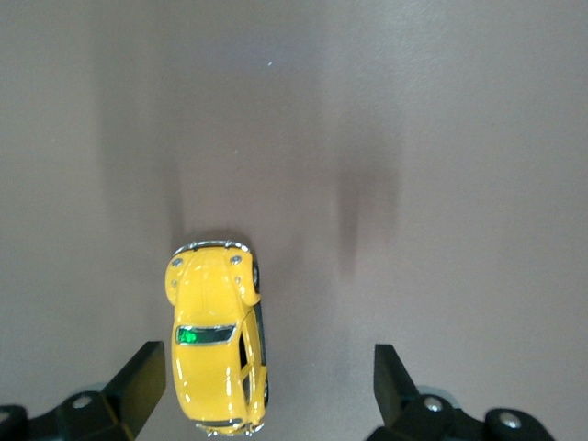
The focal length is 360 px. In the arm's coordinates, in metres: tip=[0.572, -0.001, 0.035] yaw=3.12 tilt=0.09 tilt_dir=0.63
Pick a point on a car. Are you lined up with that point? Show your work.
Car: pixel (216, 344)
Going straight down, the gripper lands at: (281, 316)
Offset right in the image ~ -0.028 m
Offset up in the image ~ -0.001 m
Image right, in the arm's axes = (cos(yaw), sin(yaw)) = (cos(3.12), sin(3.12)) = (-1.000, 0.022)
Image up, in the arm's axes = (-sin(yaw), cos(yaw)) = (-0.022, -1.000)
Move = offset right * image right + offset up * image up = -0.028 * (-1.000, 0.022) + (-0.001) * (-0.022, -1.000) = (0.028, 0.000) m
New position = tip + move = (0.572, -0.001) + (0.028, 0.000) = (0.600, -0.001) m
Length of the move = sqrt(0.028**2 + 0.000**2) = 0.028 m
Lined up (within 0.02 m)? 0.028 >= 0.02, so no
